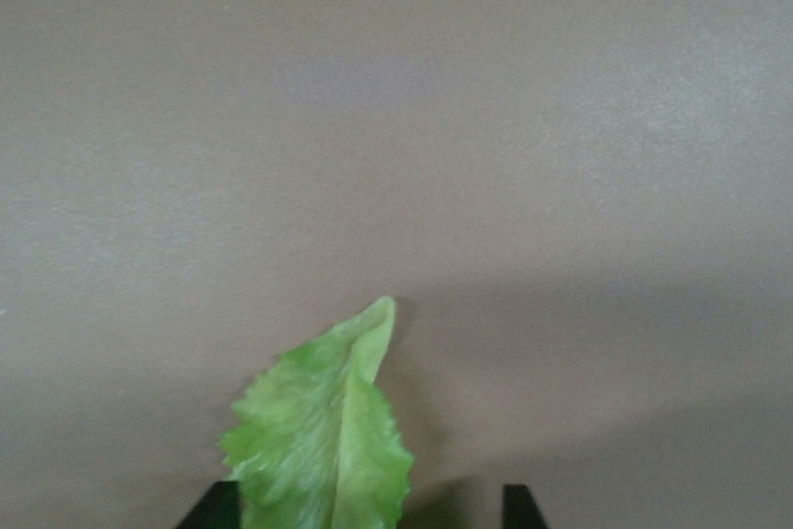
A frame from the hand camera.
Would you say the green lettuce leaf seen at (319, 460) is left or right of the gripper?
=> left
